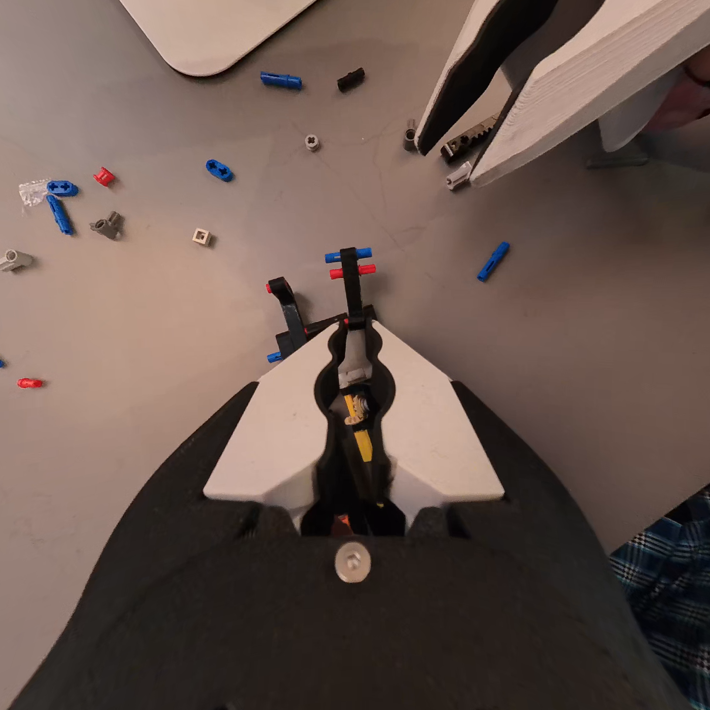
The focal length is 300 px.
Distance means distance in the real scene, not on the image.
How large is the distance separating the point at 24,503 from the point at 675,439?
1.220 feet

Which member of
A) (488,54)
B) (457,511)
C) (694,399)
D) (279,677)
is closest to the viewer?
(279,677)

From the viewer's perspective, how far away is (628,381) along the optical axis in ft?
0.538

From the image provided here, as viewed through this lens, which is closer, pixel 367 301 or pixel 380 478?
pixel 380 478

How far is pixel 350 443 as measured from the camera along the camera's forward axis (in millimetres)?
169

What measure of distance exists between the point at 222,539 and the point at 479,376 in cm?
14.9

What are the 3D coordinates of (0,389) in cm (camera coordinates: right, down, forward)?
(-21.3, 2.1, 17.9)

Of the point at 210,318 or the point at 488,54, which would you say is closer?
the point at 488,54

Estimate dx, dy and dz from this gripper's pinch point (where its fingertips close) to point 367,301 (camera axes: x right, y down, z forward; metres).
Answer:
(0.007, -0.015, 0.020)

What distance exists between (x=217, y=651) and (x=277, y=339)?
133mm

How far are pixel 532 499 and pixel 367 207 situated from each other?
0.538 feet

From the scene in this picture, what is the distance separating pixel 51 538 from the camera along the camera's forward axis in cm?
17.5

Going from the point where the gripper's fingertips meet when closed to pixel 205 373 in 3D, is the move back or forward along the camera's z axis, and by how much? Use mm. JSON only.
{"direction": "forward", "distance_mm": 23}

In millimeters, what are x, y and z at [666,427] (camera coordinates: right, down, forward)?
(170, 39, 162)

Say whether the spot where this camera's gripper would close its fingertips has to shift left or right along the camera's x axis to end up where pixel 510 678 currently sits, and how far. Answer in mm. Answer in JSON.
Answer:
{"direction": "right", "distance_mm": 20}

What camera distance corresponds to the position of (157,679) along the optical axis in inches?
1.50

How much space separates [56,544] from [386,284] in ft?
0.805

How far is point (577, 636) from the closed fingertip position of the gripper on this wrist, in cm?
12.7

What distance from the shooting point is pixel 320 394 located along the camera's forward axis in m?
0.096

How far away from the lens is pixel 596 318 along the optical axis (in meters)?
0.166

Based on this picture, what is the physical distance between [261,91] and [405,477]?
0.227 meters

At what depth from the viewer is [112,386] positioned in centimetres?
17.7

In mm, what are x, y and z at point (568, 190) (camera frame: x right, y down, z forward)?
(121, -93, 169)

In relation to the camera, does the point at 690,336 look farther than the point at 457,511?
Yes

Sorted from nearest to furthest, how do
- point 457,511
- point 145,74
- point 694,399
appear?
point 457,511
point 694,399
point 145,74

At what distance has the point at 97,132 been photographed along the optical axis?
182mm

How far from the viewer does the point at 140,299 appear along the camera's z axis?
0.178 m
